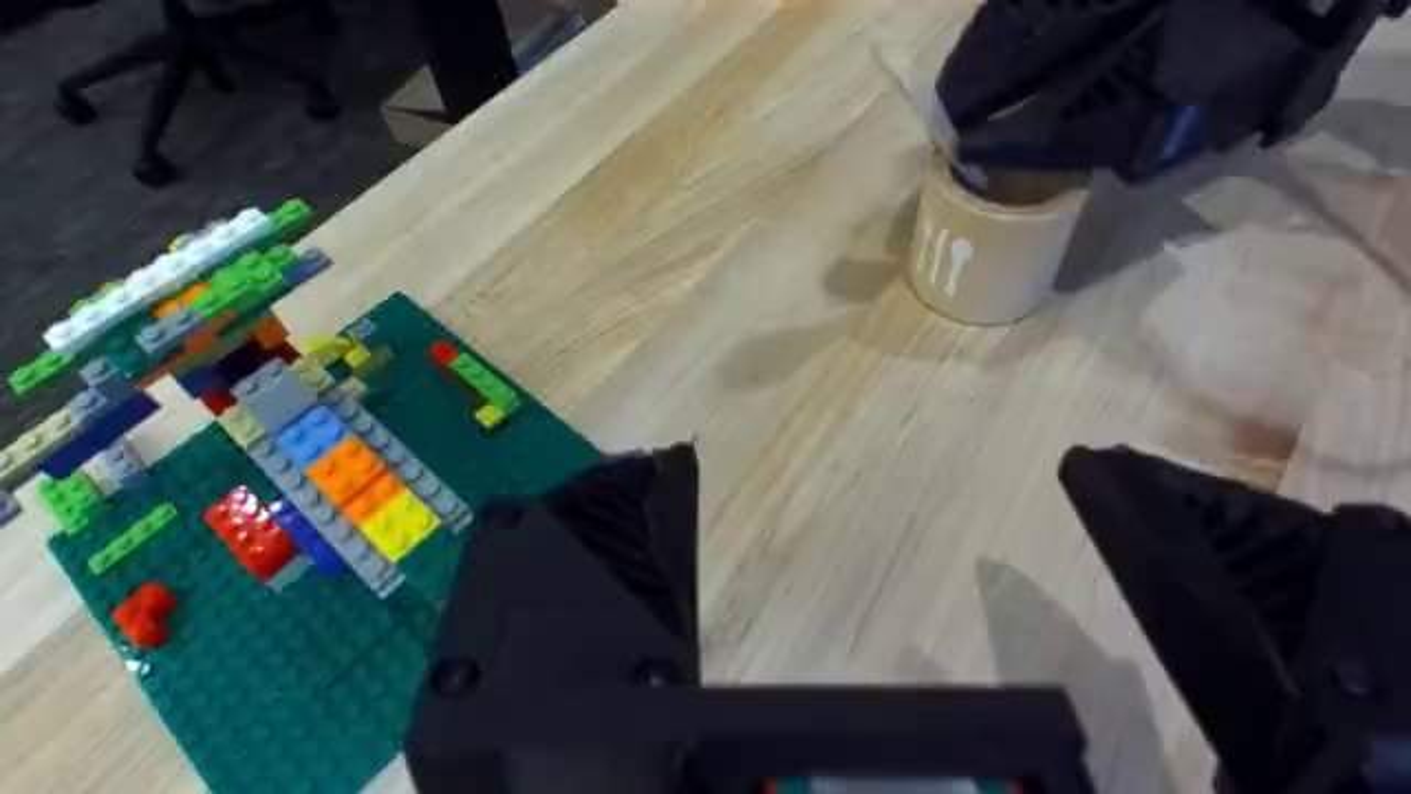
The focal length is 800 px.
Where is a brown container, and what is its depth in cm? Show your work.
Pixel: (986, 245)
Endpoints: (916, 232), (1062, 256)
Span in pixels = √((1062 - 916)² + (256 - 232)²) = 148 px
True span ≈ 5.5 cm
Depth = focal length × true span / span in pixels = 800 × 5.5 / 148 = 29.7 cm
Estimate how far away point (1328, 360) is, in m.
0.31
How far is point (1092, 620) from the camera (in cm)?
25.7
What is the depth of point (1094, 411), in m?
0.30
